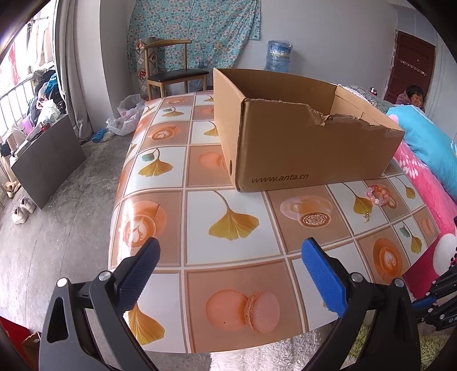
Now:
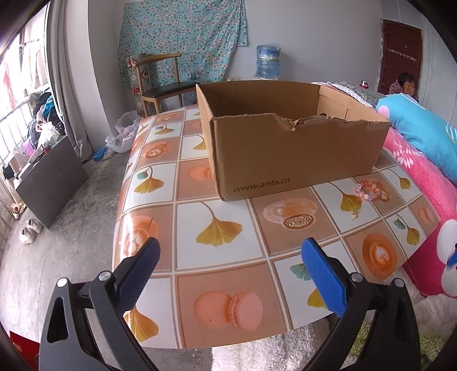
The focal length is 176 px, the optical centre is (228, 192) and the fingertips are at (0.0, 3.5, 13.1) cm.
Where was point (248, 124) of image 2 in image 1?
[280, 111]
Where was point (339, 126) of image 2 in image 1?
[362, 128]
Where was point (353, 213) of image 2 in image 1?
[365, 216]
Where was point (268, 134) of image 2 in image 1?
[297, 126]
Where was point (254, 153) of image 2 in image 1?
[280, 144]
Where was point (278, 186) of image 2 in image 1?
[296, 181]
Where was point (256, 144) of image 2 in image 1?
[284, 134]
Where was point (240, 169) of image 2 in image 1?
[263, 159]
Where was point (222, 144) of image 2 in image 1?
[249, 129]
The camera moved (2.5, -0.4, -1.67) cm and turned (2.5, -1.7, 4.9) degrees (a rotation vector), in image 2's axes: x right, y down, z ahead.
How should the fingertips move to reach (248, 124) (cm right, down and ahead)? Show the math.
Match in image 1: (280, 111)
Lens distortion: too large to triangulate
Estimated depth ≈ 15.4 cm
Right of the camera ≈ 1.8 cm
Down from the camera ≈ -6.3 cm
From the fingertips = (right, down, depth) − fingertips = (1.8, -6.3, 15.4) − (0.0, 3.5, 13.1) = (1.8, -9.8, 2.3) cm
Is that point where the fingertips would close? no
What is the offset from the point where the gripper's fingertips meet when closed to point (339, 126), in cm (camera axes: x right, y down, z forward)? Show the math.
Match in image 1: (362, 128)
Lens distortion: too large to triangulate
Estimated depth ≈ 17.2 cm
Right of the camera ≈ 13.5 cm
Down from the camera ≈ -8.0 cm
From the fingertips = (right, down, depth) − fingertips = (13.5, -8.0, 17.2) − (0.0, 3.5, 13.1) = (13.5, -11.5, 4.1) cm
Is that point where the fingertips would close? no
